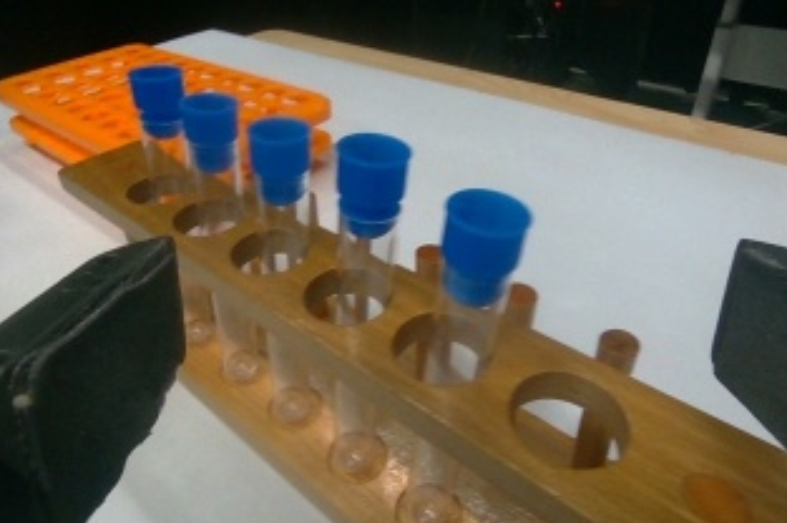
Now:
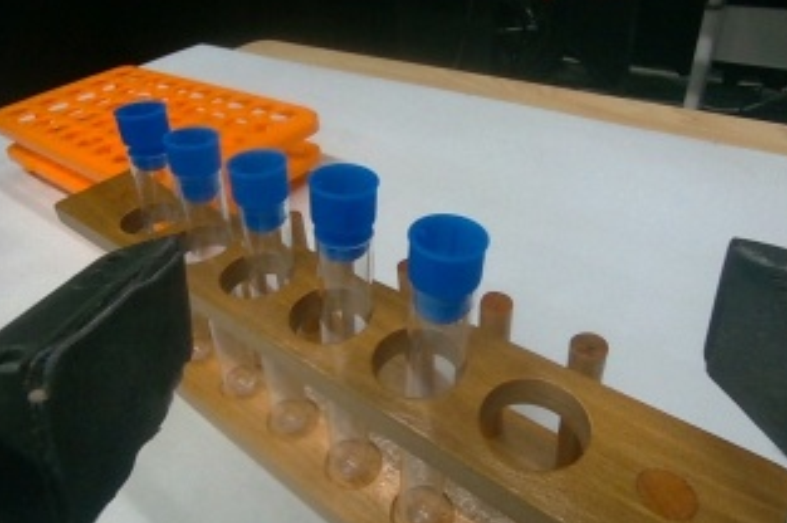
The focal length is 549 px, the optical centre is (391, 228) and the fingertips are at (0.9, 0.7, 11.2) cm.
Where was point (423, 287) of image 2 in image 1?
[458, 265]
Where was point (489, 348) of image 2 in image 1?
[517, 338]
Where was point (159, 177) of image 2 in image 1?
[171, 147]
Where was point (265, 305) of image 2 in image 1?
[277, 282]
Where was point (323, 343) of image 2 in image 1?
[338, 324]
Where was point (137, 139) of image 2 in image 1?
[150, 103]
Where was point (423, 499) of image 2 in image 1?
[430, 497]
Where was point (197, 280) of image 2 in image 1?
[206, 255]
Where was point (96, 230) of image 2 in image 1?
[101, 198]
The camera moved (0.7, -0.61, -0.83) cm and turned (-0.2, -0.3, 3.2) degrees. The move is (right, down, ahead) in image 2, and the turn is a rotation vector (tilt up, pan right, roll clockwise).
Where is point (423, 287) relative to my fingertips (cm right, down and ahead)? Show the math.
In image 1: (458, 265)
Lens distortion: small
With the camera's turn undone = (458, 265) rotated by (0.2, 0.3, -3.2) degrees = (463, 259)
Parallax in x = 463 - 423 = 40 px
Pixels from centre = 463 - 391 = 72 px
Depth = (focal length * move right - pixels from centre * move ahead) / parallax = (549 * 0.7 - 72 * (-0.83)) / 40 = (384.3 - (-59.76)) / 40 = 444.06 / 40 = 11.1 cm
Right of the camera = (x - centre x) * depth / focal length = (423 - 391) * 11.1 / 549 = 0.6 cm
Down from the camera = (y - centre y) * depth / focal length = (287 - 228) * 11.1 / 549 = 1.2 cm
From the fingertips = (right, down, depth) - fingertips = (0.6, 1.2, 11.1) - (0.9, 0.7, 11.2) = (-0.3, 0.5, -0.1) cm
Is that point where the fingertips would close? yes
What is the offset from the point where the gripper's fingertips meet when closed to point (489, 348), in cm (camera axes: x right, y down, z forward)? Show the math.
In image 1: (517, 338)
Lens distortion: small
With the camera's turn undone = (517, 338) rotated by (0.2, 0.3, -3.2) degrees = (526, 329)
Parallax in x = 526 - 489 = 37 px
Pixels from centre = 526 - 391 = 135 px
Depth = (focal length * move right - pixels from centre * move ahead) / parallax = (549 * 0.7 - 135 * (-0.83)) / 37 = (384.3 - (-112.05)) / 37 = 496.35 / 37 = 13.4 cm
Right of the camera = (x - centre x) * depth / focal length = (489 - 391) * 13.4 / 549 = 2.4 cm
Down from the camera = (y - centre y) * depth / focal length = (348 - 228) * 13.4 / 549 = 2.9 cm
From the fingertips = (right, down, depth) - fingertips = (2.4, 2.9, 13.4) - (0.9, 0.7, 11.2) = (1.5, 2.2, 2.2) cm
Is that point where the fingertips would close? no
